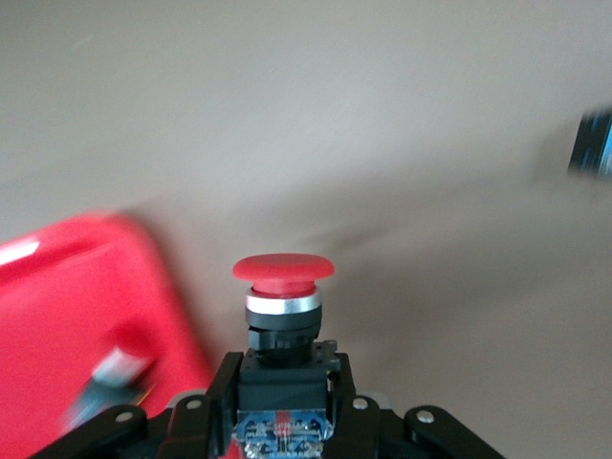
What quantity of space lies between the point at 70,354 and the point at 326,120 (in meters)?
0.251

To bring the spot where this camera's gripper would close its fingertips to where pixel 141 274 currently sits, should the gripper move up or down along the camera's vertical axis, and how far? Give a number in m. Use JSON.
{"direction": "up", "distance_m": 0.037}

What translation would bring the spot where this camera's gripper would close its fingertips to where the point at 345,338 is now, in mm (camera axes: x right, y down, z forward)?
(36, 10, 91)

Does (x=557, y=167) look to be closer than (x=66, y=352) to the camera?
Yes

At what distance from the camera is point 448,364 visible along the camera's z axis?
0.829ft

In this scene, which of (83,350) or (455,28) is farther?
(83,350)

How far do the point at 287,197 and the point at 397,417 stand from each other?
0.154 meters

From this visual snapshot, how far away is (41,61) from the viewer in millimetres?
238

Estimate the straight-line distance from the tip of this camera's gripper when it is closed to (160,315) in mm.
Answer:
105

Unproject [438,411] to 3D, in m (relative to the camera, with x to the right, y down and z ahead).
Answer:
(0.038, 0.053, 0.109)

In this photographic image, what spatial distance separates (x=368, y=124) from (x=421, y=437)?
178mm

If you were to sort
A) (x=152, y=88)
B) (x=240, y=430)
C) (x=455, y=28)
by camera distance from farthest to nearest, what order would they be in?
(x=152, y=88), (x=455, y=28), (x=240, y=430)

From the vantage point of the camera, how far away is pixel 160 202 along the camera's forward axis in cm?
24.8

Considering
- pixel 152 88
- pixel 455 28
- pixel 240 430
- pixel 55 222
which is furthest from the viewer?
pixel 55 222

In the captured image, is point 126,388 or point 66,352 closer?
point 126,388

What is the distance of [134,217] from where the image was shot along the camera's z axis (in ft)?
0.824

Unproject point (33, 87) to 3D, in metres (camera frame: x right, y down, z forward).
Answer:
(-0.181, -0.096, 0.242)

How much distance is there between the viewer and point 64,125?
0.802 feet

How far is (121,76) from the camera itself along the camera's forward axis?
0.236 m

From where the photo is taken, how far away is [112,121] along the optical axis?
24.1 cm

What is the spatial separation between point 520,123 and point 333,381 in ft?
0.623

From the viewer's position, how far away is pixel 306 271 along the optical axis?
0.134m

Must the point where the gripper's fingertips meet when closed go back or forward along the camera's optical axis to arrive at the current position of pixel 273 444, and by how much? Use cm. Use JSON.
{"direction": "back", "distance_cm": 3.8}

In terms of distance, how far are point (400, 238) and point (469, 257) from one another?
1.82 inches

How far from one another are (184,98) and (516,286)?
0.809 ft

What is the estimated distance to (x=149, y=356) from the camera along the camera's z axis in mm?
241

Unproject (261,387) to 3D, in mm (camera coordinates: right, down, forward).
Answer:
(-16, 52, 125)
